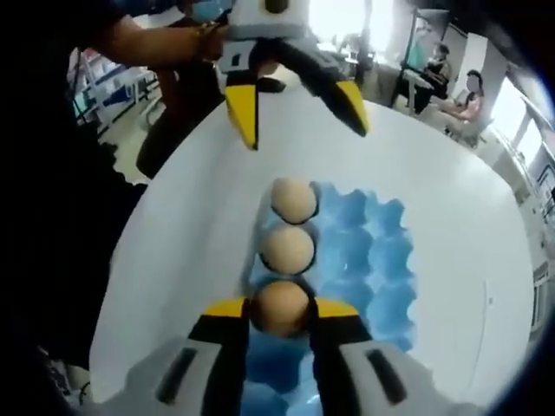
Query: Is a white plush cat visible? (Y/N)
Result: N
Query: Quick one: depth of the egg at (279, 308)? In mm, please. Use a full sentence.
Result: Along the camera's viewing axis, the egg at (279, 308) is 97 mm out.
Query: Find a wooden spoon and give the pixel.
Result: I can't answer that: there isn't a wooden spoon in the photo.
Query: Distance of the point at (349, 247) relative to the point at (281, 351)? In mm, please. Use a full sentence.
Result: The distance of the point at (281, 351) from the point at (349, 247) is about 103 mm.
